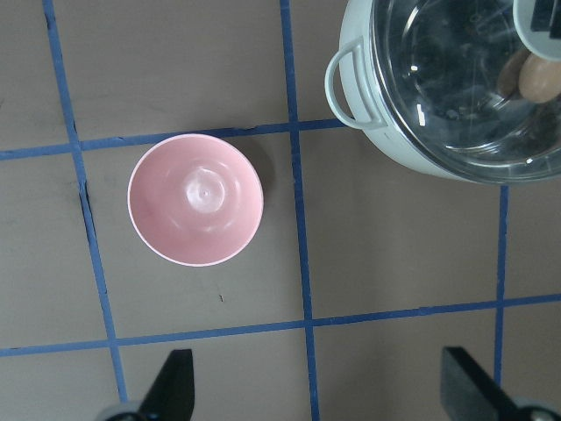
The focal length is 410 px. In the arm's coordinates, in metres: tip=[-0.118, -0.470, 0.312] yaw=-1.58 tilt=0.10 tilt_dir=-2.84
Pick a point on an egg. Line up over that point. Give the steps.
Egg: pixel (540, 74)
Spot straight below the gripper: (285, 206)
Error right in the picture: about 0.236 m
Error up in the picture: about 0.137 m
Picture right, in the arm's axes = (cos(yaw), sin(yaw)) = (cos(-1.58), sin(-1.58)) = (-0.009, -1.000)
Picture up, in the arm's axes = (-sin(yaw), cos(yaw)) = (1.000, -0.009)
Move = error right * picture right + error up * picture up = 0.236 * (-0.009, -1.000) + 0.137 * (1.000, -0.009) = (0.135, -0.237) m
Goal = tip + move = (-0.118, -0.470) + (0.135, -0.237) = (0.017, -0.707) m
Length of the move = sqrt(0.135^2 + (-0.237)^2) = 0.273 m
Lined up before the move (within 0.02 m)? 0.273 >= 0.02, so no
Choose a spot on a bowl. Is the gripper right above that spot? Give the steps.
Bowl: pixel (195, 195)
Spot straight below the gripper: (285, 206)
Error right in the picture: about -0.099 m
Error up in the picture: about 0.016 m
Picture right, in the arm's axes = (cos(yaw), sin(yaw)) = (cos(-1.58), sin(-1.58)) = (-0.009, -1.000)
Picture up, in the arm's axes = (-sin(yaw), cos(yaw)) = (1.000, -0.009)
Move = error right * picture right + error up * picture up = -0.099 * (-0.009, -1.000) + 0.016 * (1.000, -0.009) = (0.017, 0.099) m
Goal = tip + move = (-0.118, -0.470) + (0.017, 0.099) = (-0.101, -0.371) m
Length of the move = sqrt(0.017^2 + 0.099^2) = 0.100 m
Lined up (within 0.02 m)? 0.100 >= 0.02, so no
